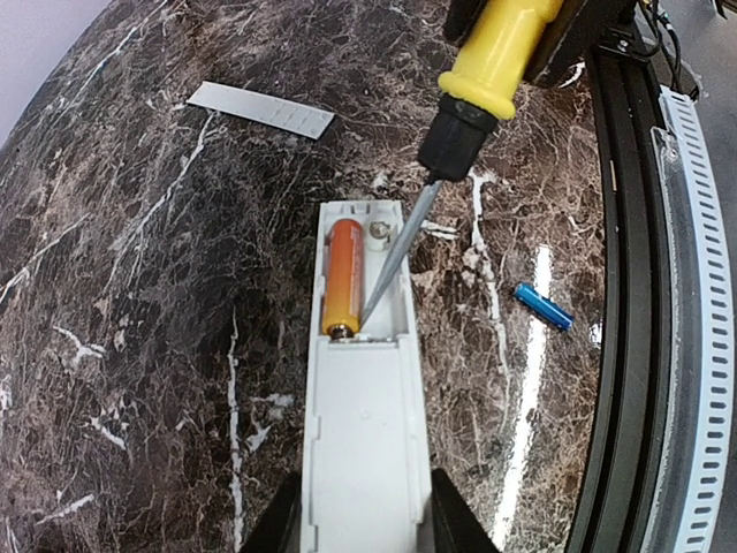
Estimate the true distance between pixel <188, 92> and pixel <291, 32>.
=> 12.2 cm
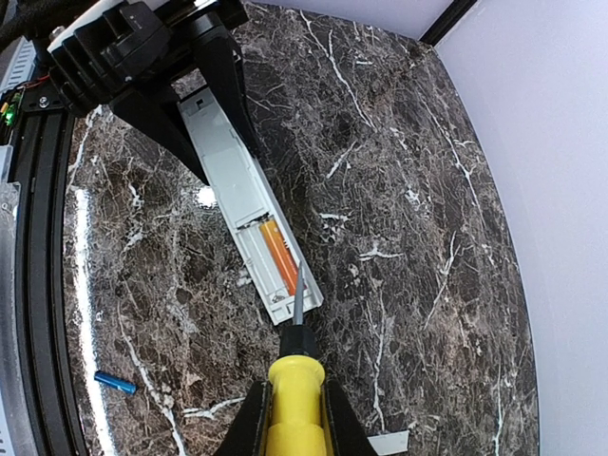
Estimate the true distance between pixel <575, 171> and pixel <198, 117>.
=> 60.1 cm
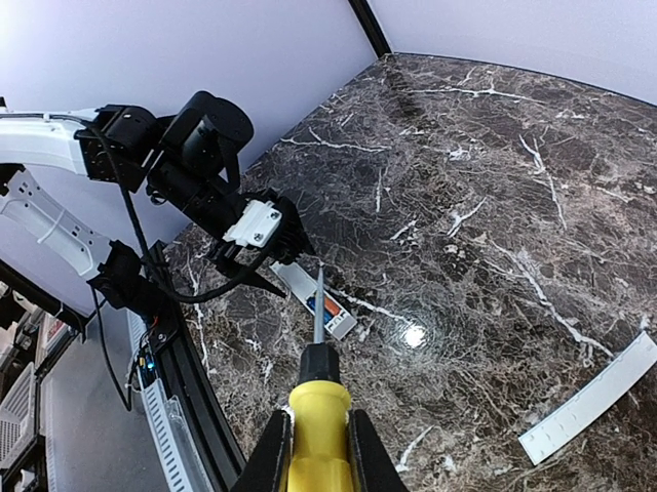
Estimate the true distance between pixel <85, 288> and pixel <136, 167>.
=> 56.6 cm
